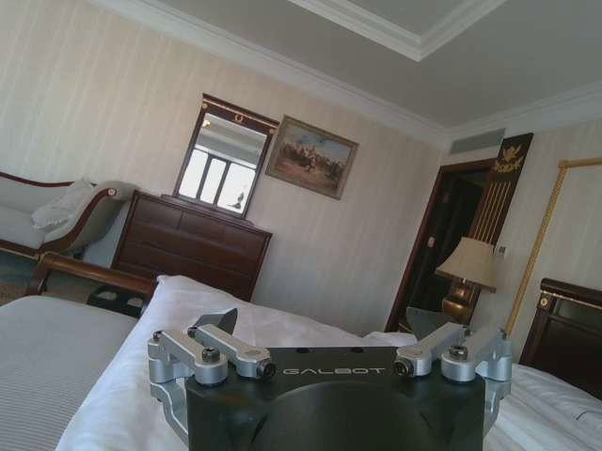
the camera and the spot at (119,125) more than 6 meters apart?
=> no
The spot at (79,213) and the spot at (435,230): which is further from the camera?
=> the spot at (435,230)
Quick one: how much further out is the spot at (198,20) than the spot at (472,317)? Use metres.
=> ~0.44 meters
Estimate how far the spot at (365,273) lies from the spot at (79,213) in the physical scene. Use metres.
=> ~2.64 meters
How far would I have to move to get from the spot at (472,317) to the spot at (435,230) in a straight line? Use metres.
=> ~1.23 meters
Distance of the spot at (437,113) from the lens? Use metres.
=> ~3.62 meters
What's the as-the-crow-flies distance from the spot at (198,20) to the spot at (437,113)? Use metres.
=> ~2.37 meters
